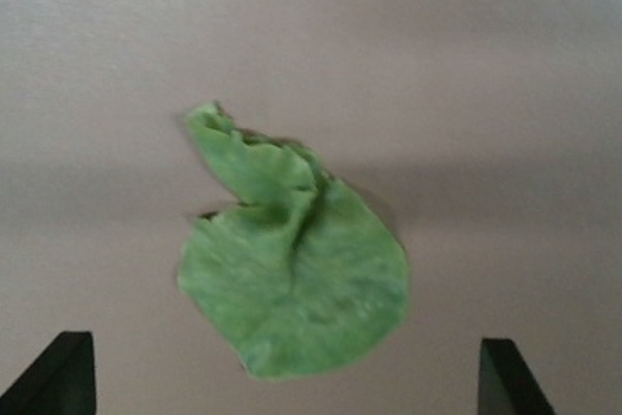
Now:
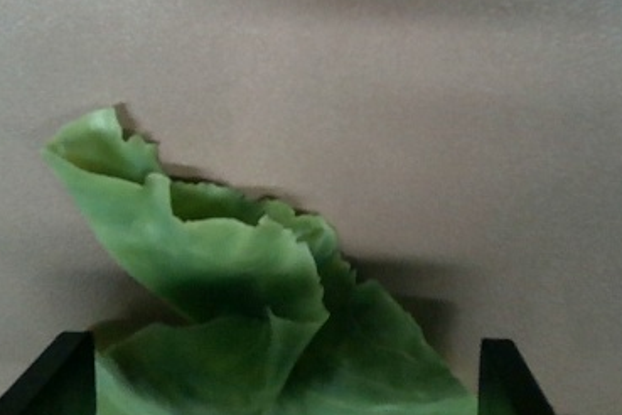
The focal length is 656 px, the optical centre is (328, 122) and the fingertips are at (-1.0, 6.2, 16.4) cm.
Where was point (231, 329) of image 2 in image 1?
[273, 205]
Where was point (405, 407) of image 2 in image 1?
[362, 247]
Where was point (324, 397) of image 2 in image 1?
[320, 244]
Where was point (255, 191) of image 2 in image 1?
[280, 138]
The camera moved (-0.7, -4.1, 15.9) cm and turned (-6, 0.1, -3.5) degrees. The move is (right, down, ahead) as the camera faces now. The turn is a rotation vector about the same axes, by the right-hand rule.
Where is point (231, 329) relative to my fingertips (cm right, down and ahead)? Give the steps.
In image 1: (273, 205)
Lens distortion: small
Corrected for the turn = (273, 205) rotated by (6, -0.1, 3.5) degrees = (269, 132)
Parallax in y = 132 - 329 = -197 px
Pixels from centre = 132 - 122 = 10 px
Depth = (focal length * move down - pixels from centre * move ahead) / parallax = (656 * (-4.1) - 10 * 15.9) / (-197) = (-2689.6 - 159) / (-197) = -2848.6 / (-197) = 14.5 cm
Right of the camera = (x - centre x) * depth / focal length = (231 - 328) * 14.5 / 656 = -2.1 cm
Down from the camera = (y - centre y) * depth / focal length = (329 - 122) * 14.5 / 656 = 4.6 cm
Offset = (right, down, depth) - fingertips = (-2.1, 4.6, 14.5) - (-1.0, 6.2, 16.4) = (-1.1, -1.6, -1.9) cm
Between the fingers? maybe
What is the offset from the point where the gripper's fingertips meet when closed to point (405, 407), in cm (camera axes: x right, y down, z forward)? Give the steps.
In image 1: (362, 247)
Lens distortion: small
Corrected for the turn = (362, 247) rotated by (6, -0.1, 3.5) degrees = (355, 179)
Parallax in y = 179 - 407 = -228 px
Pixels from centre = 179 - 122 = 57 px
Depth = (focal length * move down - pixels from centre * move ahead) / parallax = (656 * (-4.1) - 57 * 15.9) / (-228) = (-2689.6 - 906.3) / (-228) = -3595.9 / (-228) = 15.8 cm
Right of the camera = (x - centre x) * depth / focal length = (405 - 328) * 15.8 / 656 = 1.9 cm
Down from the camera = (y - centre y) * depth / focal length = (407 - 122) * 15.8 / 656 = 6.9 cm
Offset = (right, down, depth) - fingertips = (1.9, 6.9, 15.8) - (-1.0, 6.2, 16.4) = (2.9, 0.7, -0.6) cm
Between the fingers? maybe
